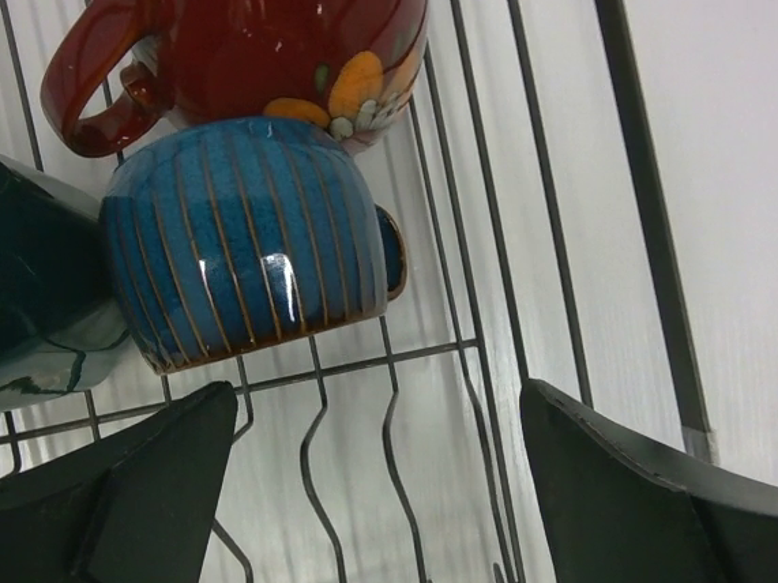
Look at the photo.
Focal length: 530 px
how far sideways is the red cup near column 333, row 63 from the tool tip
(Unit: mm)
Left 13mm.
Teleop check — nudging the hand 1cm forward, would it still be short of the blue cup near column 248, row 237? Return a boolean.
True
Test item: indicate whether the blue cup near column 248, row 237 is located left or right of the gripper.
Left.
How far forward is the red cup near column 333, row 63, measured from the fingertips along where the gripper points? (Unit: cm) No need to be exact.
8cm.
